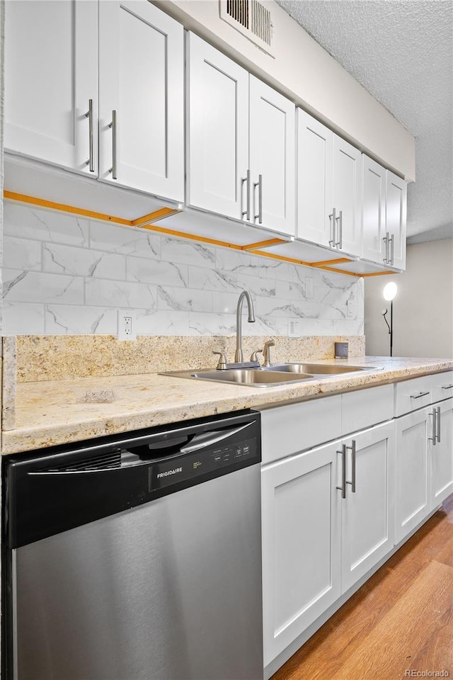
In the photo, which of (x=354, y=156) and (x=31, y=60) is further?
(x=354, y=156)

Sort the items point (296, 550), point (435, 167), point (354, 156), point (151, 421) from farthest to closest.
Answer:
point (435, 167)
point (354, 156)
point (296, 550)
point (151, 421)

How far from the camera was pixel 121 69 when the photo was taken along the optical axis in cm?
121

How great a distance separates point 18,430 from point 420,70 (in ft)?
8.57

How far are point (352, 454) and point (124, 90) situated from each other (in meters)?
1.46

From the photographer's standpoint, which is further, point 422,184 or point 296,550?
point 422,184

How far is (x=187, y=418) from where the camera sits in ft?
3.13

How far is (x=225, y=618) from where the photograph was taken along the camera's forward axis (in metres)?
1.01

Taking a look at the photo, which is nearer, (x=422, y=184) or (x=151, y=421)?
(x=151, y=421)

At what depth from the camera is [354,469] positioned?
1500mm

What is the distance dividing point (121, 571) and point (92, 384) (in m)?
0.64

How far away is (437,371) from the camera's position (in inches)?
88.4

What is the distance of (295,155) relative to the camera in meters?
1.87

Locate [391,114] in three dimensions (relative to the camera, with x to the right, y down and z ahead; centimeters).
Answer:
(107, -147, 259)

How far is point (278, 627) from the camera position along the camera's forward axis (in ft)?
3.94

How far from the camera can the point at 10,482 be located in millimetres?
679

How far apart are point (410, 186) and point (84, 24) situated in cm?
341

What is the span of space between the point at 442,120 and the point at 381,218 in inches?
33.9

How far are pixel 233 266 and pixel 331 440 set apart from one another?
106cm

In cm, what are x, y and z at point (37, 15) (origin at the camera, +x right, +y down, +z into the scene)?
(-50, -85, 104)

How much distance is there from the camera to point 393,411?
1827 mm

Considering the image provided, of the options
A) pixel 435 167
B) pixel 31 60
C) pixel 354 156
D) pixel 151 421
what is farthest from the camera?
pixel 435 167

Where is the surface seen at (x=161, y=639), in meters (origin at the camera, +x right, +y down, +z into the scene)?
(-0.14, 0.66, 0.88)
